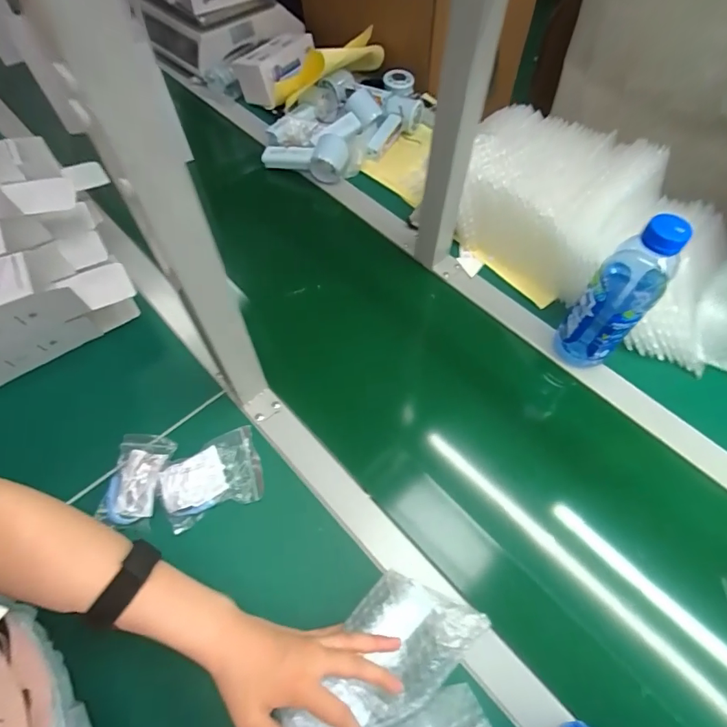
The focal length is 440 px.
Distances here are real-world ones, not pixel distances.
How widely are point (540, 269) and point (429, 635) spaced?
492mm

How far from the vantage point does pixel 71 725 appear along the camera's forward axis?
34.2 cm

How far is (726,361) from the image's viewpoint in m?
0.572

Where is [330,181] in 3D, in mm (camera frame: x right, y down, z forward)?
(-57, -318, 768)

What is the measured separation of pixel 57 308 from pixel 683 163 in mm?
1490

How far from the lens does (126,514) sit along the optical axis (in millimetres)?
470

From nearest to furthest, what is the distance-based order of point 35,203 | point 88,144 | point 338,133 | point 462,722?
point 462,722 < point 35,203 < point 338,133 < point 88,144

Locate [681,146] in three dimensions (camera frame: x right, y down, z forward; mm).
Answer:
(859, -586, 1191)

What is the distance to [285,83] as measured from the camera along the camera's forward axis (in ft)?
2.674

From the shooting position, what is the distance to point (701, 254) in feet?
1.958

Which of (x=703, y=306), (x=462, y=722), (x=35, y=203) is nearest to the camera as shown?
(x=462, y=722)

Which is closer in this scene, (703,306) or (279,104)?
(703,306)

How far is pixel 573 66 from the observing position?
1.226m

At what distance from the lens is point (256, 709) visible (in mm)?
327

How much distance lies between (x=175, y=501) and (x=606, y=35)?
1497 millimetres

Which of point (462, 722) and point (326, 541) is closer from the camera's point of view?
point (462, 722)

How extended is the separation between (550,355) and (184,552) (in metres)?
0.522

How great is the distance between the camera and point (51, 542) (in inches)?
12.22

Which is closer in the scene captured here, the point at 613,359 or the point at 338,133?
the point at 613,359

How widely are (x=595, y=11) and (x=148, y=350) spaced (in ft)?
4.579

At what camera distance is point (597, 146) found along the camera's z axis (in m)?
0.639

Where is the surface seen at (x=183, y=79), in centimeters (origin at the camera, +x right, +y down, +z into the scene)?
(-38.2, -60.2, 93.3)

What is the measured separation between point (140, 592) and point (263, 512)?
0.162 meters
